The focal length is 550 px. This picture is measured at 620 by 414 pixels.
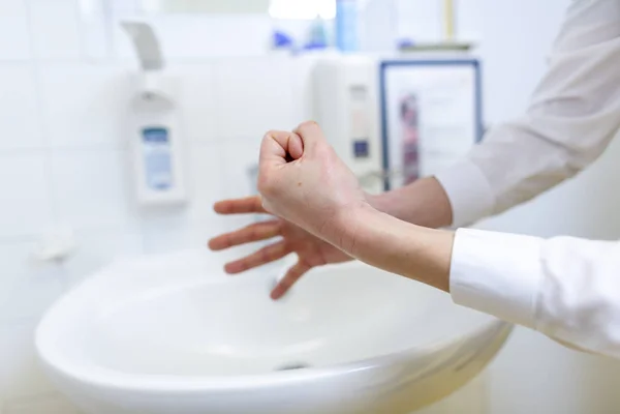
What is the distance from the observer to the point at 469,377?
0.58 m

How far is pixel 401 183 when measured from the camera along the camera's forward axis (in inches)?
39.0

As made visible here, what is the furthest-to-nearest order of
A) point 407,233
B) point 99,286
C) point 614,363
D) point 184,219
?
1. point 614,363
2. point 184,219
3. point 99,286
4. point 407,233

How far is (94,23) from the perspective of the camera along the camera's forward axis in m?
0.87

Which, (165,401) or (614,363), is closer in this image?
(165,401)

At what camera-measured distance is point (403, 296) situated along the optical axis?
841 millimetres

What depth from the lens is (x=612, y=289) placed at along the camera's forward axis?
379 mm

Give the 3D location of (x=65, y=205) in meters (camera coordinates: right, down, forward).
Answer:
(-0.39, 0.00, 0.88)

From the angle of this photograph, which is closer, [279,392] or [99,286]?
[279,392]

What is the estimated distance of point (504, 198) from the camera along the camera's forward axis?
713 millimetres

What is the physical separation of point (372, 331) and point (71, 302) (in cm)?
42

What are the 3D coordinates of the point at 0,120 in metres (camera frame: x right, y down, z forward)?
(-0.47, -0.13, 0.84)

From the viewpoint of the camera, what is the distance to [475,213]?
2.33 ft

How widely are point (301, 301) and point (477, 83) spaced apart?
507mm

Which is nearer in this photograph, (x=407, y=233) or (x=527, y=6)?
(x=407, y=233)

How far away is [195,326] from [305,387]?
393mm

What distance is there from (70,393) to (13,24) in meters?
0.60

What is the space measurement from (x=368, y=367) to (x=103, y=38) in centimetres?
69

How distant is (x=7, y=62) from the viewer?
0.83 m

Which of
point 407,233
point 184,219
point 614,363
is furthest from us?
point 614,363

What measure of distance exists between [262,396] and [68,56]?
65cm

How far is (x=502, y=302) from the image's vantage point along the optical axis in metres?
0.41

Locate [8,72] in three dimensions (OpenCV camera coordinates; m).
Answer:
(-0.46, -0.20, 0.83)
